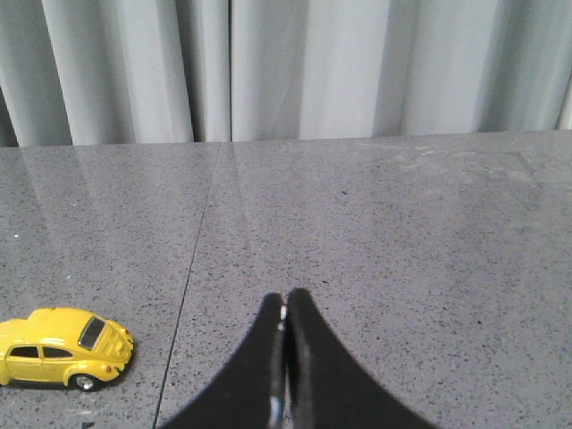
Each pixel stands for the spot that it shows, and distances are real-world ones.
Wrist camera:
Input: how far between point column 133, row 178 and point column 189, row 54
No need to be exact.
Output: Around 21 cm.
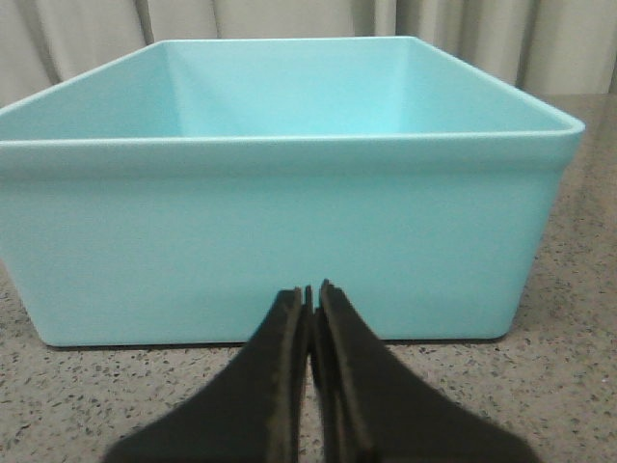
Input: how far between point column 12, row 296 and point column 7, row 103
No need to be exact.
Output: Around 51 cm.
